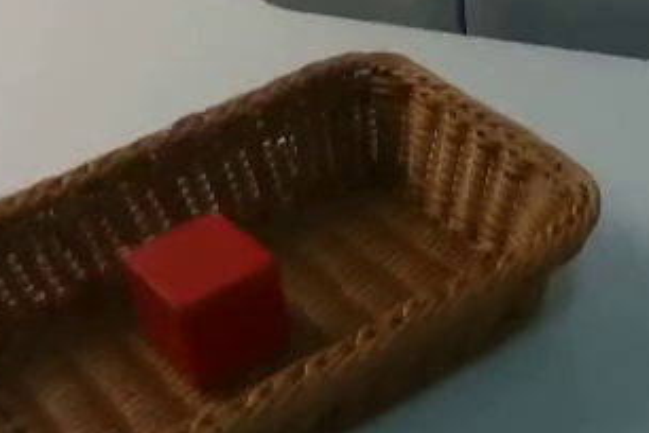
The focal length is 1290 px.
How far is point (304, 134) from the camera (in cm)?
66.3
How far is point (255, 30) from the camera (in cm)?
82.2
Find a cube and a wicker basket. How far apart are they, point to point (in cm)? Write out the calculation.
Cube: pixel (206, 287), depth ≈ 55.7 cm
Wicker basket: pixel (418, 217), depth ≈ 66.8 cm
Gap across the image ≈ 9.8 cm
Depth gap = 66.8 - 55.7 = 11.1 cm
Distance = sqrt(gap across the image^2 + depth gap^2) = sqrt(9.8^2 + 11.1^2) = 14.8 cm
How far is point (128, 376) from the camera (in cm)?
58.8
